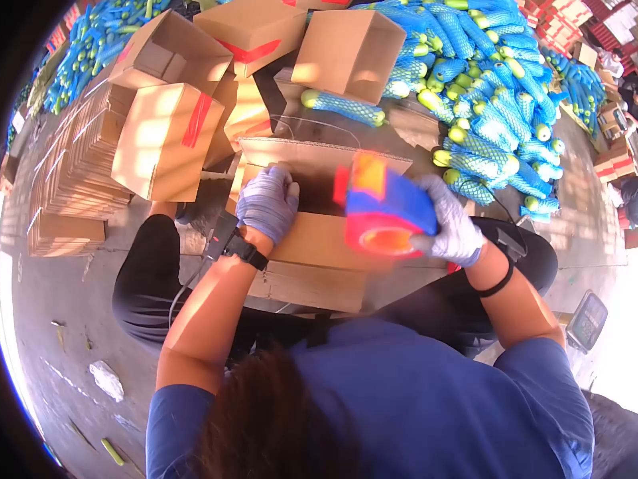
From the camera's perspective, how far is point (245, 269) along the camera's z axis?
1.112ft

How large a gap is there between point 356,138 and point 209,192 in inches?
21.23

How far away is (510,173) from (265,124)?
89.1cm

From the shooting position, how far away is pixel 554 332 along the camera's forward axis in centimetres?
22.2

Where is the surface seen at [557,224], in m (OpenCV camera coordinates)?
(1.177, -0.088, 0.783)

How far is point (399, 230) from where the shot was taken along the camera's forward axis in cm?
28.2

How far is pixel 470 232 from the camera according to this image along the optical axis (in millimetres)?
278

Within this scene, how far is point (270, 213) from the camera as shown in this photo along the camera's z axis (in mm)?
358

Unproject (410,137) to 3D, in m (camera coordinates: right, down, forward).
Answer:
(0.327, -0.383, 0.812)

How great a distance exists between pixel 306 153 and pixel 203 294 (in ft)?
0.868

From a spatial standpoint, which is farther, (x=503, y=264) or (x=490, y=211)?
(x=490, y=211)

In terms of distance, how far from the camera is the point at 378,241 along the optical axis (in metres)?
0.309

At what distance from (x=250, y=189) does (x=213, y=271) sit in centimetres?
13.8

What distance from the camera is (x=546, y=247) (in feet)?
1.120

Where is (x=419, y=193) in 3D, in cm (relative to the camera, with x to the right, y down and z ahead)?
(12.5, -6.0, 28.7)

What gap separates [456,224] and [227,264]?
31.2cm

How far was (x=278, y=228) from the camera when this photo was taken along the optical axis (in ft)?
1.192

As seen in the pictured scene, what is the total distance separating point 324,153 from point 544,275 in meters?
0.475

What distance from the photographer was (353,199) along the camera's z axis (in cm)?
24.6
